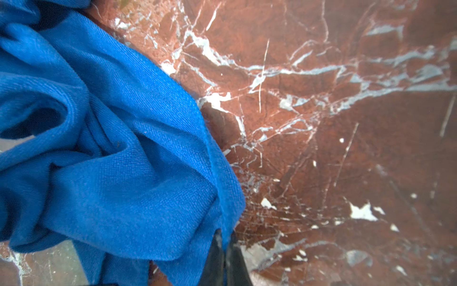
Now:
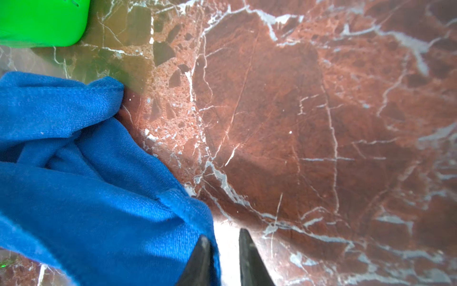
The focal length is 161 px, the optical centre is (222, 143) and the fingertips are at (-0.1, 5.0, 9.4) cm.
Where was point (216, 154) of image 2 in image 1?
[196, 20]
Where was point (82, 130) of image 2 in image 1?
[42, 14]
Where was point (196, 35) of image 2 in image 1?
out of view
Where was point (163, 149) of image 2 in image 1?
[137, 33]
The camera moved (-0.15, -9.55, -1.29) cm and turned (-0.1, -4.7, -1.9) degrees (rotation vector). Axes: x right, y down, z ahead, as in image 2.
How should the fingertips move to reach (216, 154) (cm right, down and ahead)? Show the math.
Same point in image 1: (196, 20)
Lens distortion: small
With the camera's turn undone = (196, 20) rotated by (0.1, 4.7, 1.9) degrees = (213, 20)
Disparity in y = 20 - 154 = -134 px
Pixels from centre = 20 - 143 = -123 px
Depth = (focal length * move down - pixels from centre * move ahead) / disparity = (161 * (-9.55) - (-123) * (-1.29)) / (-134) = (-1537.55 - 158.67) / (-134) = -1696.22 / (-134) = 12.7 cm
Right of the camera = (x - centre x) * depth / focal length = (216 - 222) * 12.7 / 161 = -0.5 cm
Down from the camera = (y - centre y) * depth / focal length = (154 - 143) * 12.7 / 161 = 0.9 cm
From the fingertips = (right, down, depth) - fingertips = (-0.5, 0.9, 12.7) - (-0.1, 5.0, 9.4) = (-0.4, -4.1, 3.3) cm
Between the fingers? no
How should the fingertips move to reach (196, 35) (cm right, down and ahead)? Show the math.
Same point in image 1: out of view, so can't triangulate
Depth by eye ~ 14.8 cm
Right of the camera ~ -2.4 cm
Down from the camera ~ -9.3 cm
From the fingertips = (right, down, depth) - fingertips = (-2.4, -9.3, 14.8) - (-0.1, 5.0, 9.4) = (-2.3, -14.3, 5.4) cm
Between the fingers? no
